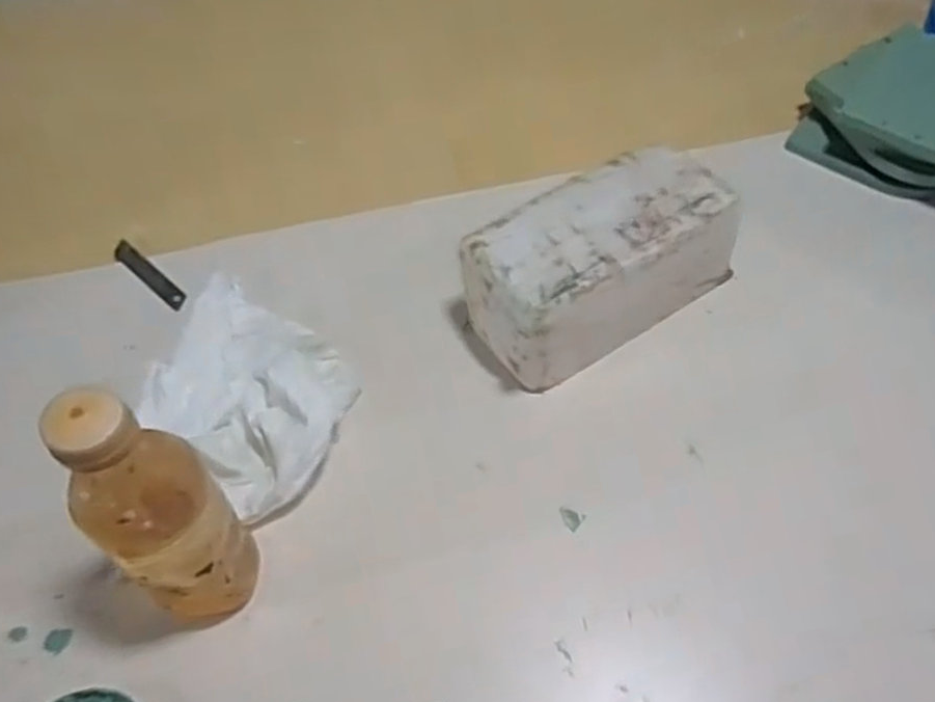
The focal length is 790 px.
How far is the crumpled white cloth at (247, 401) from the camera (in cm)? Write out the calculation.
Endpoints: (151, 366), (321, 471)
True size ≈ 15.4 cm
Size in the image = sqrt((321 - 151)^2 + (471 - 366)^2) = 200 px
Distance = focal length * true size / size in the image = 790 * 15.4 / 200 = 60.8 cm
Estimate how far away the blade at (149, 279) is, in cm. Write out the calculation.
Endpoints: (116, 245), (183, 305)
True size ≈ 8.0 cm
Size in the image = sqrt((183 - 116)^2 + (305 - 245)^2) = 90 px
Distance = focal length * true size / size in the image = 790 * 8.0 / 90 = 70.2 cm
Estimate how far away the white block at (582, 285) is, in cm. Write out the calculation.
Endpoints: (475, 336), (725, 182)
True size ≈ 24.1 cm
Size in the image = sqrt((725 - 475)^2 + (336 - 182)^2) = 294 px
Distance = focal length * true size / size in the image = 790 * 24.1 / 294 = 64.8 cm
